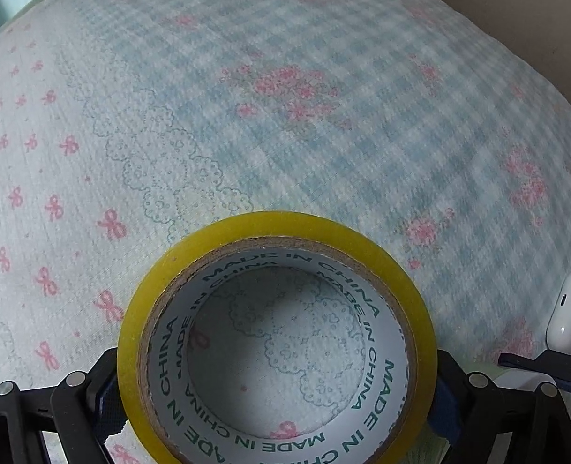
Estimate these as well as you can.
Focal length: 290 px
Quick check: how far is the surface at (363, 306) from the surface at (392, 303), in cm? No need to be exact.
About 2 centimeters

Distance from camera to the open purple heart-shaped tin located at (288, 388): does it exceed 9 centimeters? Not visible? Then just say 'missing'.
missing

Is the camera more than 5.3 centimeters away from the bow-print bedspread located at (325, 117)? Not visible? Then just say 'missing'.
Yes

Compute the depth of the surface at (412, 189) in camera coordinates. Use cm. No need to be exact.
About 12 centimeters

